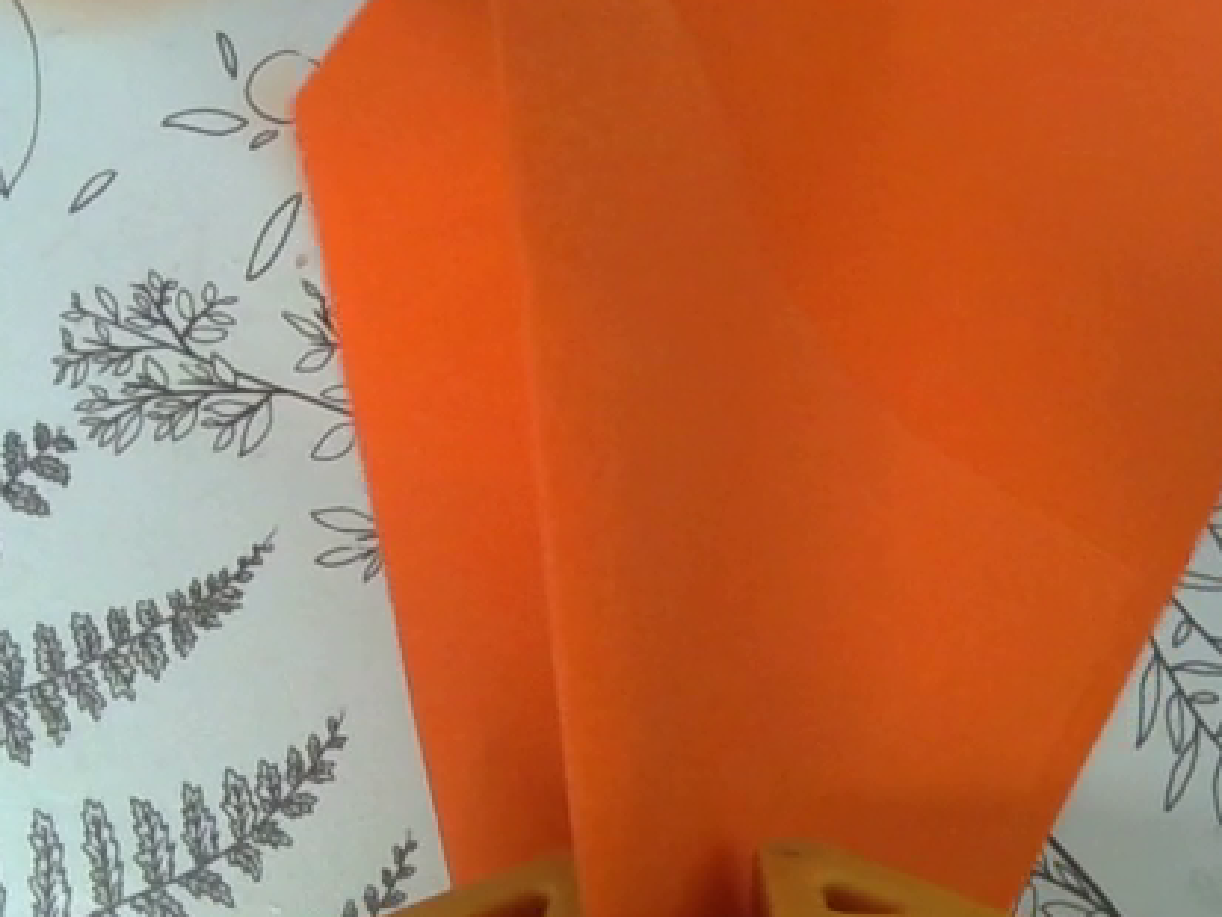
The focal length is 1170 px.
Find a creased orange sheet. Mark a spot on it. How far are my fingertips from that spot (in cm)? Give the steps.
Where the fingertips would meet: pixel (684, 905), depth ≈ 9.4 cm
Creased orange sheet: pixel (954, 110), depth ≈ 11.2 cm
Forward = object depth − fingertip depth = 11.2 − 9.4 = 1.8 cm
Right of the fingertips ≈ 2.6 cm
Down from the fingertips ≈ -7.0 cm
Distance = √(forward² + right² + down²) = √(1.8² + 2.6² + (-7.0)²) = 7.7 cm
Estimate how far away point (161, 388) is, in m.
0.11
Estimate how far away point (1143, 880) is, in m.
0.10
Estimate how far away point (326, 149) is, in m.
0.12
